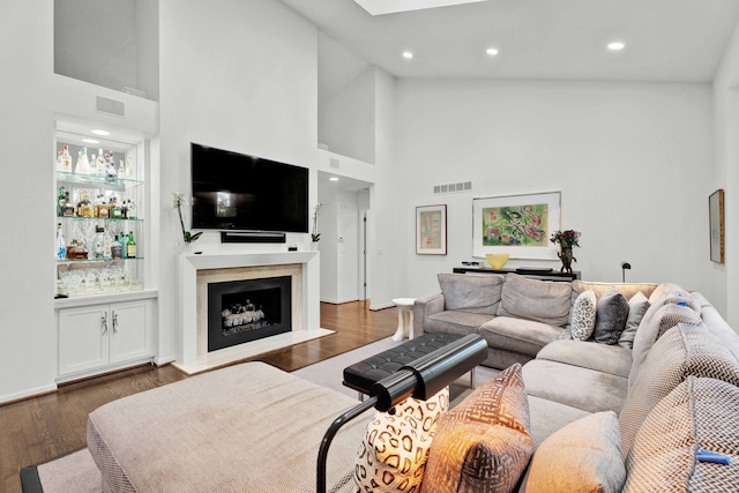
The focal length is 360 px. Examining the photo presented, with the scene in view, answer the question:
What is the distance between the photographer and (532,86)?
546cm

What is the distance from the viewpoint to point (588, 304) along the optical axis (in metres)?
2.86

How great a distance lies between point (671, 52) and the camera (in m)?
3.71

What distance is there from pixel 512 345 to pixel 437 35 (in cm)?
381

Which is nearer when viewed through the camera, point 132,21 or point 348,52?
point 132,21

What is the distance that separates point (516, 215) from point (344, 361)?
3624 mm

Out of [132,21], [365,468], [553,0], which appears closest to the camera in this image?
[365,468]

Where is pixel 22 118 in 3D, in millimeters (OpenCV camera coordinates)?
(-2723, -1006, 2852)

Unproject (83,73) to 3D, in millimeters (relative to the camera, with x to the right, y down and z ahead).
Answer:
(-2951, -1789, 3752)

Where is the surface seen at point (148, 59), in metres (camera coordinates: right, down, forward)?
(-2.27, -1.92, 3.73)

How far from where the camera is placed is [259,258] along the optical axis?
4246mm

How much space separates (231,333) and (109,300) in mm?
1290

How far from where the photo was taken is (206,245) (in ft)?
12.9

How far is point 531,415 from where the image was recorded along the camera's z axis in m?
1.59

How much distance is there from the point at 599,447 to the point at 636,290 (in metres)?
2.99

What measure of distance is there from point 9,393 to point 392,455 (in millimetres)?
3486

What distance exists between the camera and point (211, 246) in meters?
3.99

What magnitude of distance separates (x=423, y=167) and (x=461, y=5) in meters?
3.06

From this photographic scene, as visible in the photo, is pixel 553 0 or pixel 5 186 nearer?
pixel 5 186

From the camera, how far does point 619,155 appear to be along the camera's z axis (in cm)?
486

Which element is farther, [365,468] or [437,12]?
[437,12]

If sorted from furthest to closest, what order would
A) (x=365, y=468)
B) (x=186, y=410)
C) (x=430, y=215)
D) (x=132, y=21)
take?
(x=430, y=215)
(x=132, y=21)
(x=186, y=410)
(x=365, y=468)

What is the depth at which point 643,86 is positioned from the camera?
4660 mm
